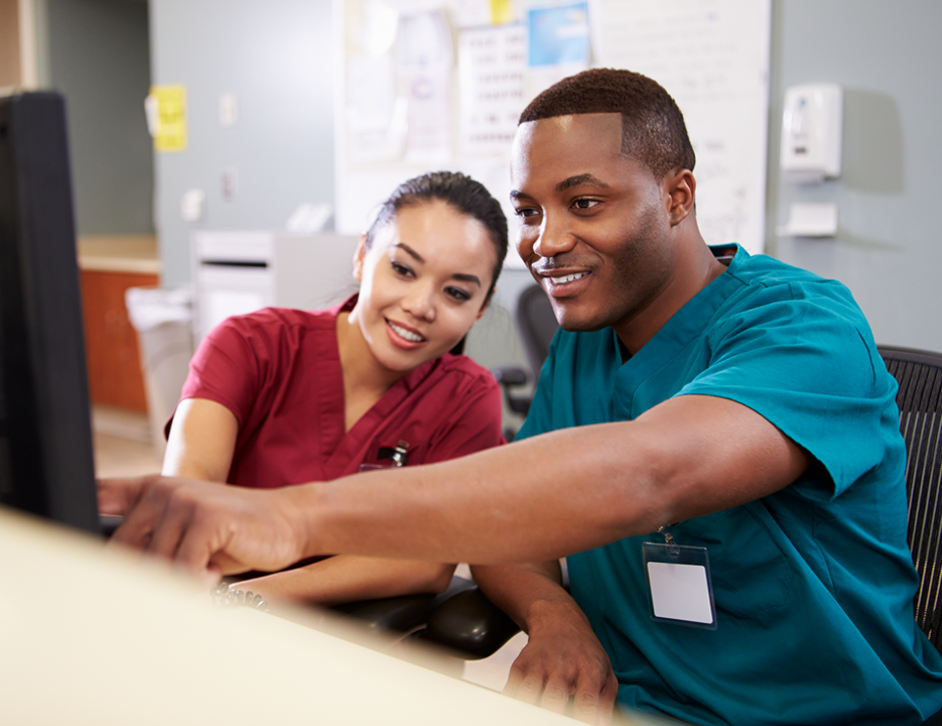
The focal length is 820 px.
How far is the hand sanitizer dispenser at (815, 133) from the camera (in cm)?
225.2
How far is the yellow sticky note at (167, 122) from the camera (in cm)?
408.2
